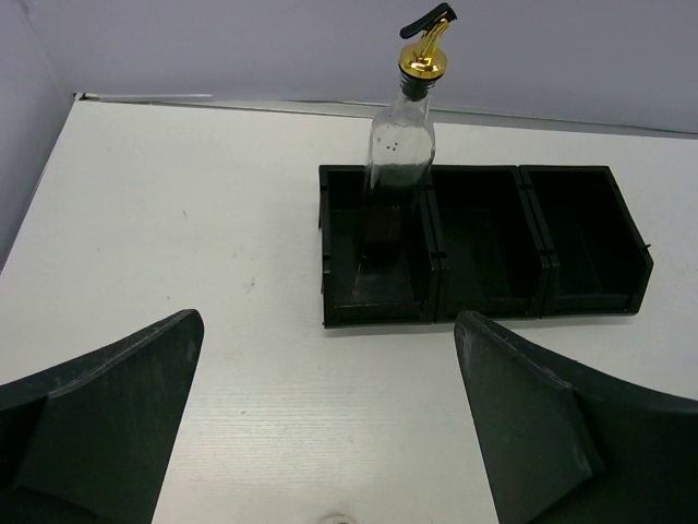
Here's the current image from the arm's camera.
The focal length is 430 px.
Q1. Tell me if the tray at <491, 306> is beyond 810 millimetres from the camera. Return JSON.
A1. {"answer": false}

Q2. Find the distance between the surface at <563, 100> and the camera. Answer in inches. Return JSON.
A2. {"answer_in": 26.2}

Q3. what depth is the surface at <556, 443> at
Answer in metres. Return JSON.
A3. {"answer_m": 0.079}

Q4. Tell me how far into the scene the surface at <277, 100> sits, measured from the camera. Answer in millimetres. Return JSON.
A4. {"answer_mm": 661}

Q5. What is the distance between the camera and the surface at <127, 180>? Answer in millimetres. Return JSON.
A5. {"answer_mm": 561}

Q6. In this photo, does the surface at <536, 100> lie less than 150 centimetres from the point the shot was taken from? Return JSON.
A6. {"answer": true}

